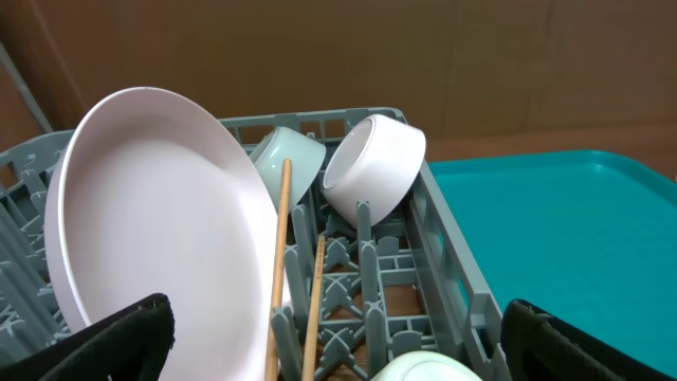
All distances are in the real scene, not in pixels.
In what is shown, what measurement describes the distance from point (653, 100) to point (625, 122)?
0.160 ft

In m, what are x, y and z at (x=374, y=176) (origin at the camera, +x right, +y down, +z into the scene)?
(0.030, -0.013, 0.292)

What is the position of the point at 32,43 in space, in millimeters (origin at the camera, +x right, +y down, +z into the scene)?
(-511, -246, 567)

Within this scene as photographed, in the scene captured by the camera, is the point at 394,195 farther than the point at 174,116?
Yes

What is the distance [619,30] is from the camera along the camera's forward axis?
522 mm

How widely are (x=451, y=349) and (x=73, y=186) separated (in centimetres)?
21.3

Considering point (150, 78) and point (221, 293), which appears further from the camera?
point (150, 78)

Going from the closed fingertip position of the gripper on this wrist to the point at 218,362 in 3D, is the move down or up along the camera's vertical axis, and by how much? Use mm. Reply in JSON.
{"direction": "down", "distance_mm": 60}

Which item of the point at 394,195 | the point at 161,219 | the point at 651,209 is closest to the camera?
the point at 161,219

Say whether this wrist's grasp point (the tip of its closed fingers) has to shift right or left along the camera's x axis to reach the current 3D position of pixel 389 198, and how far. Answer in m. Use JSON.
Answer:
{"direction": "right", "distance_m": 0.044}

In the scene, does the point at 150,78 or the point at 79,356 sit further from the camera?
the point at 150,78

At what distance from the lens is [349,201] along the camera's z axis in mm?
305

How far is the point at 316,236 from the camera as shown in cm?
33.7

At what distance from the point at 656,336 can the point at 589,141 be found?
397 mm

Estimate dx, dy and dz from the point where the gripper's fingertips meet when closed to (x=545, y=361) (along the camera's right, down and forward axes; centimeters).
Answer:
(4.8, 0.5, -1.8)

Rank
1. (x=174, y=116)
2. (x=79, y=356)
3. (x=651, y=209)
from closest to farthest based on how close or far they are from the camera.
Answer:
(x=79, y=356) < (x=174, y=116) < (x=651, y=209)

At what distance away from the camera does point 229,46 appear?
21.67 inches

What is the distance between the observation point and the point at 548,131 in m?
0.60

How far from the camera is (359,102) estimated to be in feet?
1.92

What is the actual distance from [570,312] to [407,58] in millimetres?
419

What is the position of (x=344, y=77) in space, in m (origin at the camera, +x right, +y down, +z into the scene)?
(0.008, -0.187, 0.565)

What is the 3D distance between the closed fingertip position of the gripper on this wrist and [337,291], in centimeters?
18.8

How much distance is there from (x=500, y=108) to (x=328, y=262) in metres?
0.44

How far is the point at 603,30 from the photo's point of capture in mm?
523

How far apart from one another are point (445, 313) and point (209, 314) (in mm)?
144

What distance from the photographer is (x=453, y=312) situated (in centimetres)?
21.4

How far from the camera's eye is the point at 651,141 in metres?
0.54
